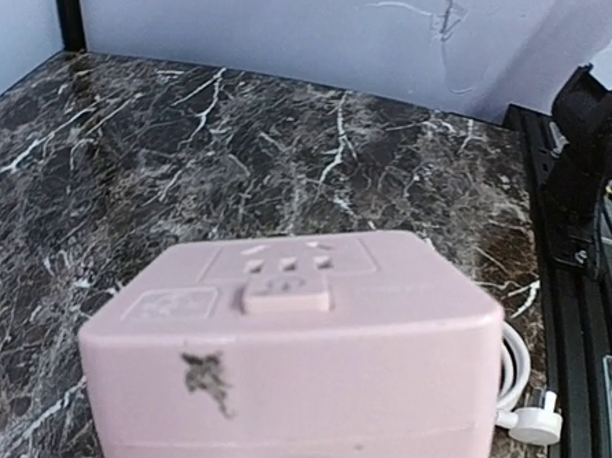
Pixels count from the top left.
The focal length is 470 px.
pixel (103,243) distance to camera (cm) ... 38.6
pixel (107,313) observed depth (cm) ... 6.4
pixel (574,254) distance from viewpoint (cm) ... 41.1
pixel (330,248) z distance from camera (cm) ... 8.8
